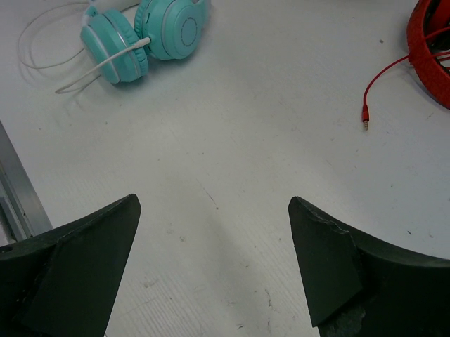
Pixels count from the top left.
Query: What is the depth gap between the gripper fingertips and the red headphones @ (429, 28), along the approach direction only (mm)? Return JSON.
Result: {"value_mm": 266}
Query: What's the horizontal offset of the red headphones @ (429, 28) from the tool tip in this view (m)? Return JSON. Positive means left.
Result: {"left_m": -0.253}
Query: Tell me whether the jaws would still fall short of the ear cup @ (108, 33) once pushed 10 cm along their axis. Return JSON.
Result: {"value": true}
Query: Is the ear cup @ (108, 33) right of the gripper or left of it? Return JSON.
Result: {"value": "left"}
